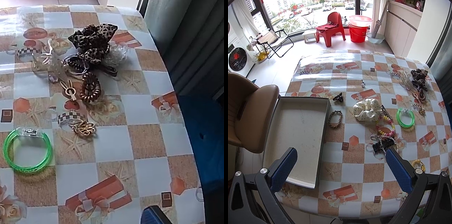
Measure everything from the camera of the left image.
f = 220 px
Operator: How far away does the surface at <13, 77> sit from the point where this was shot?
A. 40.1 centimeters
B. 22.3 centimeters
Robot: A.
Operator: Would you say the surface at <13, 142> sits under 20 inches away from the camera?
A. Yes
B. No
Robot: A.
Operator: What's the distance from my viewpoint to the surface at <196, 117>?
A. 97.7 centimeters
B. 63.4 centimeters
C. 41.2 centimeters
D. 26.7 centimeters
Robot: B.
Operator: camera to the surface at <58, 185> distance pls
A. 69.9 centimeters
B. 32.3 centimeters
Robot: B.
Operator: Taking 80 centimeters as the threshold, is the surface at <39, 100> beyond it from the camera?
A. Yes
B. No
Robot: B.
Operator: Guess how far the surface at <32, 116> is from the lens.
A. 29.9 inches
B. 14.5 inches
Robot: B.
